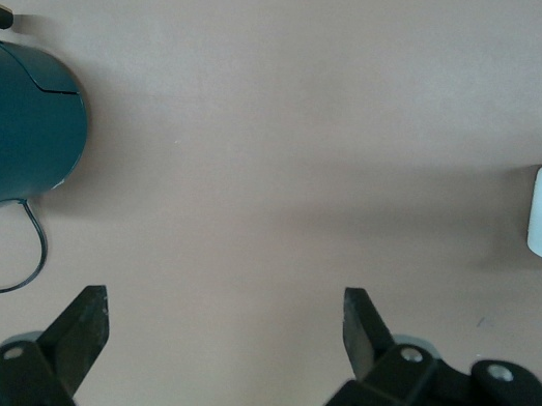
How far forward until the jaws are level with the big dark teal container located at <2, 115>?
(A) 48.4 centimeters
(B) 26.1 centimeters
(B) 26.1 centimeters
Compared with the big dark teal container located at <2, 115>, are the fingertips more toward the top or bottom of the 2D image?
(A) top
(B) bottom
(B) bottom
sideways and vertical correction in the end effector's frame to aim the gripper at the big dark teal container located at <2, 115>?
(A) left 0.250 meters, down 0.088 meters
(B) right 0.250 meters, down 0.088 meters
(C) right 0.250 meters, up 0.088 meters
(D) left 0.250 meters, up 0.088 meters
(D) left 0.250 meters, up 0.088 meters
